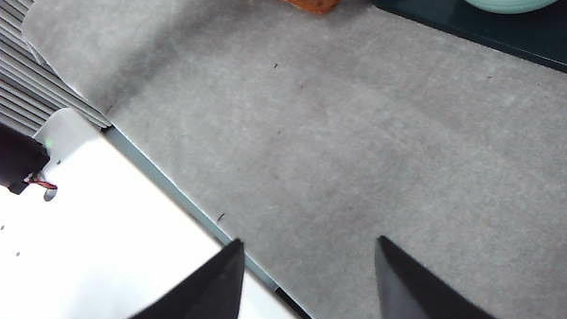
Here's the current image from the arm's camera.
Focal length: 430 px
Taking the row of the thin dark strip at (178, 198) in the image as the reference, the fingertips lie below it.
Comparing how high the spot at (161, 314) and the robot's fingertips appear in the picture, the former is lower.
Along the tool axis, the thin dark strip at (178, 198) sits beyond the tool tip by 26 cm.
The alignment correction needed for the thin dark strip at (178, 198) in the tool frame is 12 cm left and 12 cm down.
